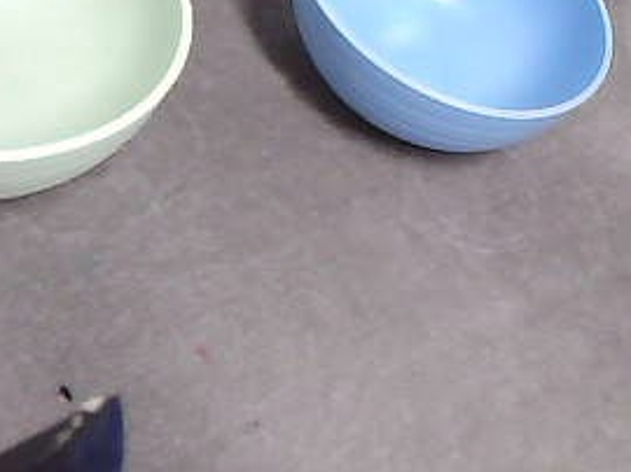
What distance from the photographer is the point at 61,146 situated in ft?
1.043

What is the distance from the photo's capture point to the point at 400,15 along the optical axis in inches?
18.47

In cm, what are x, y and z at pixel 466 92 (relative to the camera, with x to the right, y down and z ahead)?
(6.5, -6.3, 45.6)

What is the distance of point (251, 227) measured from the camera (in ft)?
1.283

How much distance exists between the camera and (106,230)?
374mm

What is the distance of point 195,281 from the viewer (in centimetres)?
37.2

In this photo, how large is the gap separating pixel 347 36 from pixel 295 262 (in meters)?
0.083

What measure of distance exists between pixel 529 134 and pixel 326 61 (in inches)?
3.24

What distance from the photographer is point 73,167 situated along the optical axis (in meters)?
0.335

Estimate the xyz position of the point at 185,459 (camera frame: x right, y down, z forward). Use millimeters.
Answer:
(-39, 68, 335)

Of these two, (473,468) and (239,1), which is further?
(239,1)

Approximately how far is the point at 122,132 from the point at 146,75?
0.039 metres

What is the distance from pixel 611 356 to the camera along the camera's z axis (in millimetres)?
406

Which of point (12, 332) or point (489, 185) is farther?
point (489, 185)

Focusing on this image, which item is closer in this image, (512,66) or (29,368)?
(29,368)

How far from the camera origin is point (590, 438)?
1.250 ft

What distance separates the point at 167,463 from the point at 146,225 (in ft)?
0.285

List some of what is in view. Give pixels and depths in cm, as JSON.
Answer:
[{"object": "blue bowl", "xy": [449, 5], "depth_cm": 47.8}]
